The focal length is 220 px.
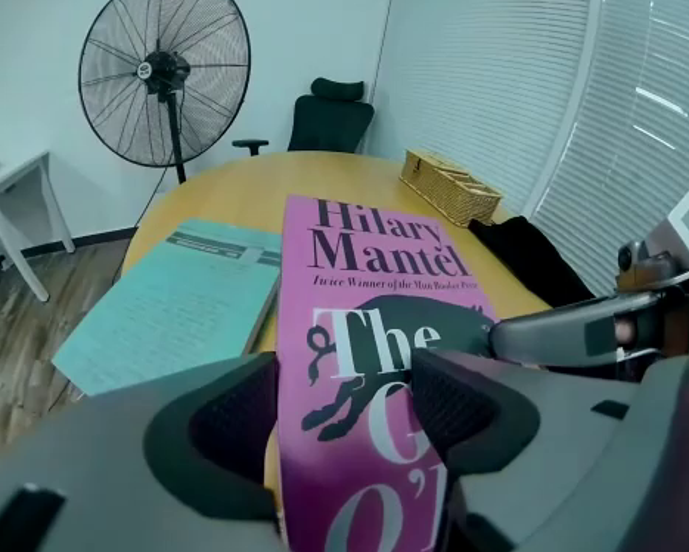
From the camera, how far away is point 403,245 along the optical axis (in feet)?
0.470

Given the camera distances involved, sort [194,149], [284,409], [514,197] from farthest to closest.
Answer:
[194,149], [514,197], [284,409]

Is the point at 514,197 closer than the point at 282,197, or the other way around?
the point at 282,197

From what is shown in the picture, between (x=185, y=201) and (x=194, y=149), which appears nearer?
(x=185, y=201)

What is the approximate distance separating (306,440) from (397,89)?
4.435 feet

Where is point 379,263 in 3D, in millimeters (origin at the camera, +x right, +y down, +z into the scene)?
(21, -7, 132)

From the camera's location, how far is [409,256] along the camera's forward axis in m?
0.140

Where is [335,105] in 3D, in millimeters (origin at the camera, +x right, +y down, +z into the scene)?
(-52, -1004, 1090)

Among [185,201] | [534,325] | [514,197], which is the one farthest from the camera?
[514,197]

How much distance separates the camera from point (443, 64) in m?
0.642

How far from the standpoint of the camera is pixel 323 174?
22.10 inches

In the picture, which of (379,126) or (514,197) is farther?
(379,126)

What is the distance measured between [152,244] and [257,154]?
3.272ft

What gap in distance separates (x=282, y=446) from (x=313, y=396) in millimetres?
24

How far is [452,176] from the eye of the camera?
0.498m

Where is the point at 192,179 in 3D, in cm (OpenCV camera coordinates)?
(-36.5, -22.1, 43.8)

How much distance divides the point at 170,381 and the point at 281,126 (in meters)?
1.545

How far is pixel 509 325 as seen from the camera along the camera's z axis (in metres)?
0.119

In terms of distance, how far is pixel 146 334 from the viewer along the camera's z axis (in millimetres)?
154

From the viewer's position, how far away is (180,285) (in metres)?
0.197

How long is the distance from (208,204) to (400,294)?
1.322 feet

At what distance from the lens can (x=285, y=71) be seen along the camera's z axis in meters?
0.958

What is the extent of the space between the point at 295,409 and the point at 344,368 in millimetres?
28
